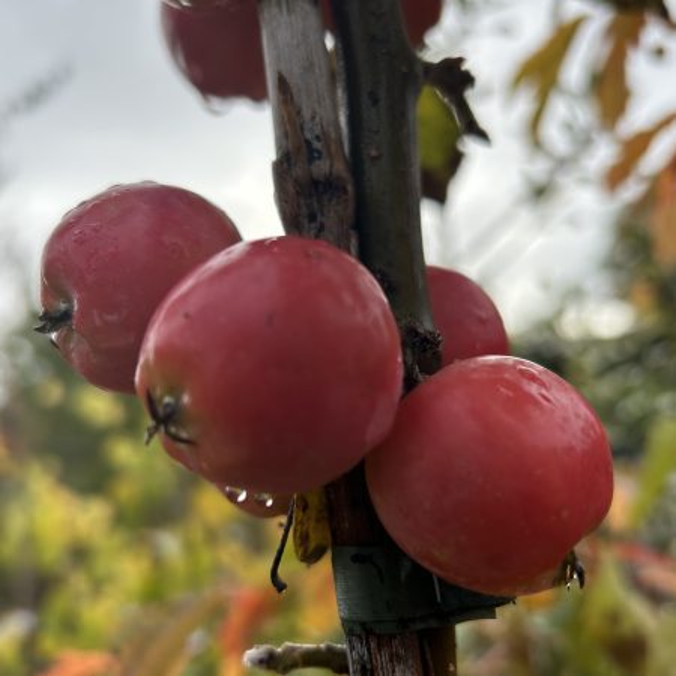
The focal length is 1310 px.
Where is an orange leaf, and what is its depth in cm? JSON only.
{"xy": [546, 68], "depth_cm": 44.4}
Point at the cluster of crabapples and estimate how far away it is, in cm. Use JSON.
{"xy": [328, 385], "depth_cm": 19.0}
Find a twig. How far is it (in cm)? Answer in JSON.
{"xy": [280, 552], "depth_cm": 22.2}
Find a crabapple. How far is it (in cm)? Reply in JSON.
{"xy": [122, 272], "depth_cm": 21.5}
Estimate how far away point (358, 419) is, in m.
0.192
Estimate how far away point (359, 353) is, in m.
0.192
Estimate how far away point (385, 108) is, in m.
0.230
